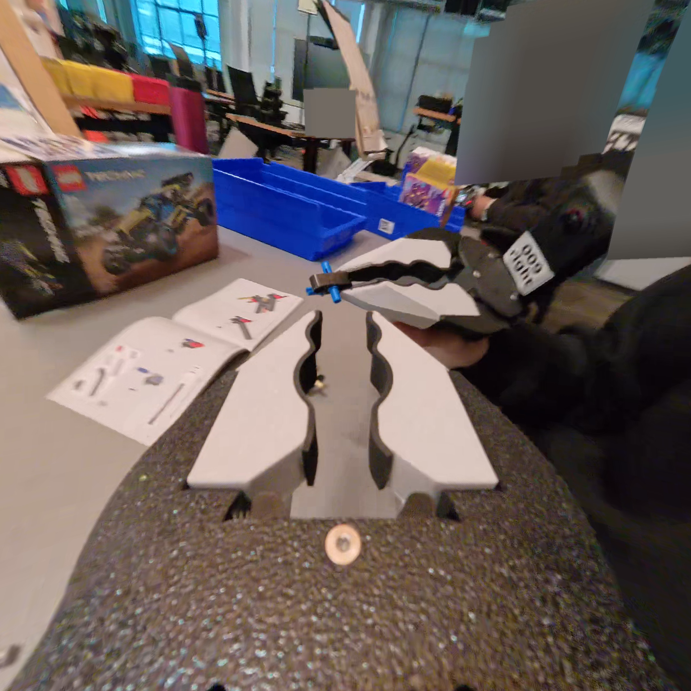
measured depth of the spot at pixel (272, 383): 3.6 in
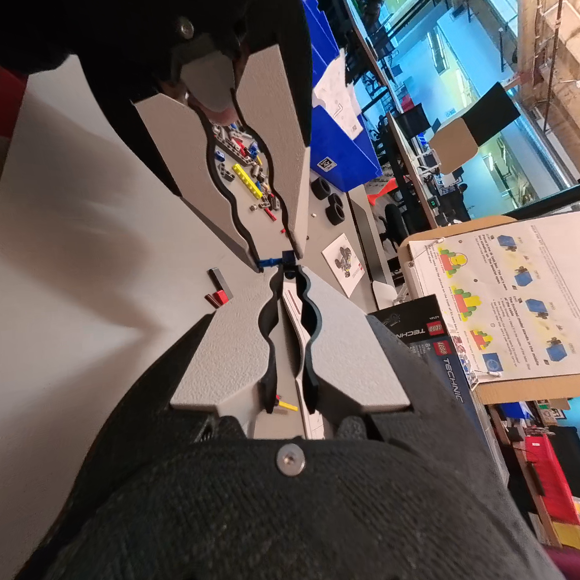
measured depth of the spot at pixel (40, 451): 5.3 in
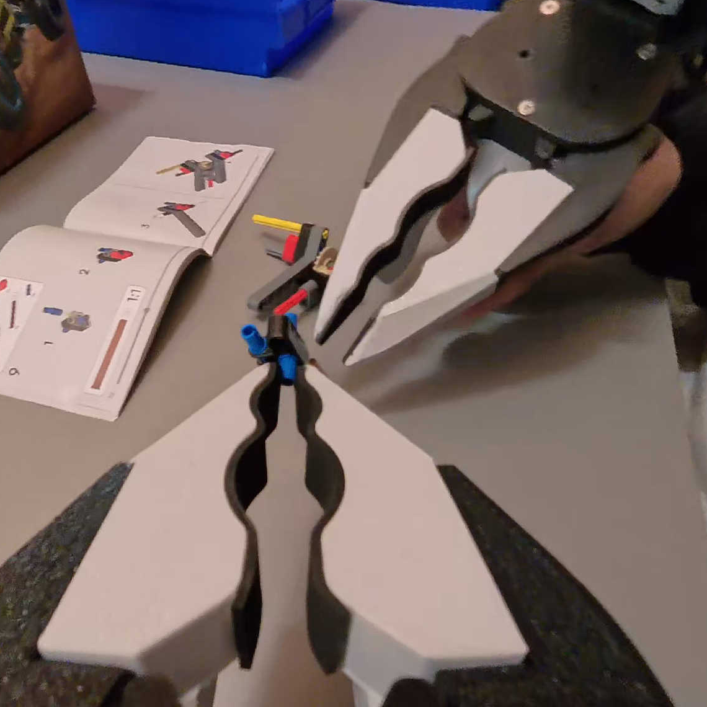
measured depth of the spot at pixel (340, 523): 3.2 in
